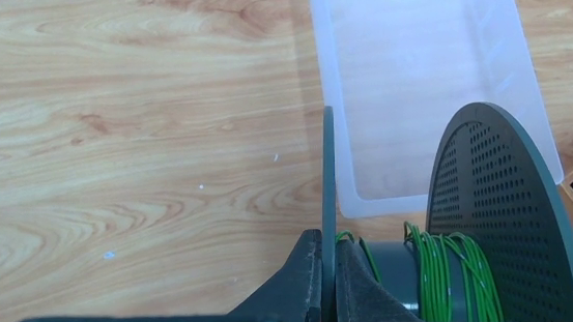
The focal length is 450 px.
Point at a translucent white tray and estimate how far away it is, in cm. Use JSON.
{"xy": [420, 40], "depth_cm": 42.8}
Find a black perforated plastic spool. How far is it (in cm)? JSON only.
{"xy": [493, 199], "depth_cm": 16.6}
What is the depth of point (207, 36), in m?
0.392
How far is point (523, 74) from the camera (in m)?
0.382
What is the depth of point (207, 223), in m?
0.349
